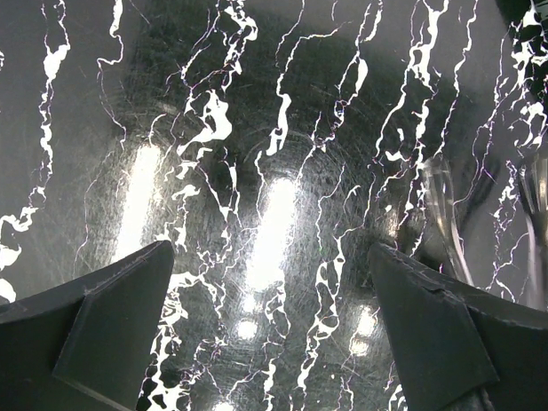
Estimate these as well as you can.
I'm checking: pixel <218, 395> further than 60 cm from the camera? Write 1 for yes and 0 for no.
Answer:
0
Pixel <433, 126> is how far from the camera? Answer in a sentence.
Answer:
The camera sees pixel <433, 126> at a depth of 31.6 cm.
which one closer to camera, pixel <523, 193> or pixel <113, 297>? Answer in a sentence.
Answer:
Between pixel <523, 193> and pixel <113, 297>, the lens is nearest to pixel <113, 297>.
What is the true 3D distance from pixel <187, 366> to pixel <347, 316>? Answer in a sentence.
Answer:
The distance of pixel <187, 366> from pixel <347, 316> is about 15.7 cm.
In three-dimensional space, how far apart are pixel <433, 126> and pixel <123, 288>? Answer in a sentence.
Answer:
In the real scene, pixel <433, 126> and pixel <123, 288> are separated by 30.2 cm, point to point.
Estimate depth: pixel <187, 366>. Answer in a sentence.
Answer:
Pixel <187, 366> lies at roughly 31.4 cm from the camera.
